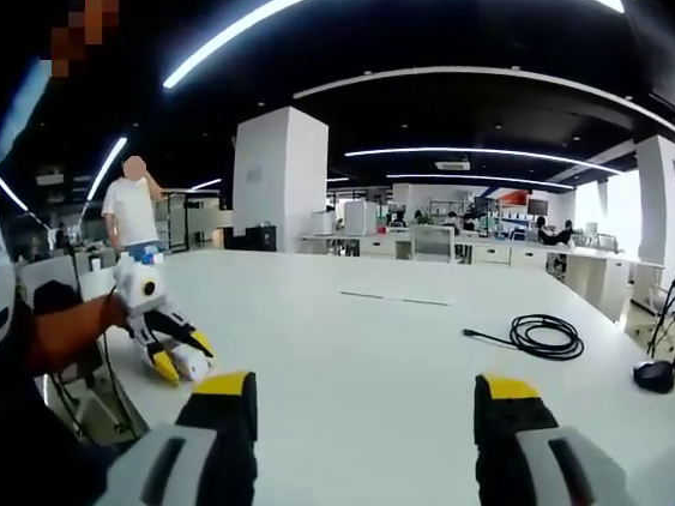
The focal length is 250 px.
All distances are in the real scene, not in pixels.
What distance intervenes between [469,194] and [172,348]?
620.0 centimetres

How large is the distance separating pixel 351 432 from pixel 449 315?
37.1 centimetres

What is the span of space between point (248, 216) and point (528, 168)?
6417 millimetres

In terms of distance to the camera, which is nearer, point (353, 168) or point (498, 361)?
point (498, 361)

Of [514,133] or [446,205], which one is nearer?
[514,133]

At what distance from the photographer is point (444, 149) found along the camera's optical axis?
4.660m

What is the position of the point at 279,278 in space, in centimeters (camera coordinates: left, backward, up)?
(20.3, -87.6, -8.9)

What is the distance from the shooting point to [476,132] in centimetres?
374.4

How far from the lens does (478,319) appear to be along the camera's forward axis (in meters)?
0.461

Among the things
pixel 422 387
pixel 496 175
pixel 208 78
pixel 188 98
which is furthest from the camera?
pixel 496 175

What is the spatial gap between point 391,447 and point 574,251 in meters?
3.136

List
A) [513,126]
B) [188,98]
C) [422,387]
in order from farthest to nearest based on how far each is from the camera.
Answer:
[513,126] → [188,98] → [422,387]

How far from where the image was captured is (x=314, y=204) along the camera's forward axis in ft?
12.188

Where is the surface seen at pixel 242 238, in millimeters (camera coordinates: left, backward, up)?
(1235, -3141, 204)

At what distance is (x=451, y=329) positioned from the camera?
431 mm

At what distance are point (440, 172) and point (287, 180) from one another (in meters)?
3.814

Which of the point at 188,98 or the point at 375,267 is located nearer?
the point at 375,267

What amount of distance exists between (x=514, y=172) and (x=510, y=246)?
4418 millimetres

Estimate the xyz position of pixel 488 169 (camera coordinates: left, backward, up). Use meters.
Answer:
(-3.606, -5.146, 2.103)

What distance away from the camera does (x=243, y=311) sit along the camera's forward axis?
558 millimetres

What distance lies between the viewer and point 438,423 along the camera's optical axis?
0.658 feet

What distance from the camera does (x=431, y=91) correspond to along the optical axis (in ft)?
8.886

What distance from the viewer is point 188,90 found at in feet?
7.606
